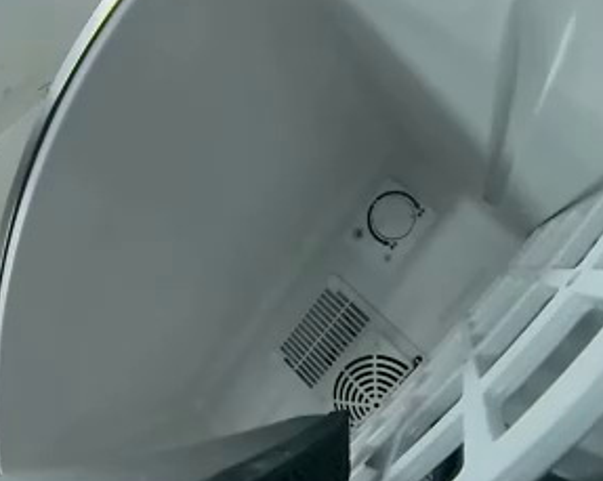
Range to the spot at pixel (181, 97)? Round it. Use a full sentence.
The range from the camera to the spot at pixel (181, 97) is 13 cm.
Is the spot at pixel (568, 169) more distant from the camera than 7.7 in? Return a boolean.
false
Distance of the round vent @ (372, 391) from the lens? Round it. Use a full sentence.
In this image, the depth of the round vent @ (372, 391) is roughly 23 cm.
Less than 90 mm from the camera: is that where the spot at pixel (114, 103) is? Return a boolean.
false
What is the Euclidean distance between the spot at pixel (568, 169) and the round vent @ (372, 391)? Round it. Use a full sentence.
In the real scene, the spot at pixel (568, 169) and the round vent @ (372, 391) are separated by 21 cm, point to point.
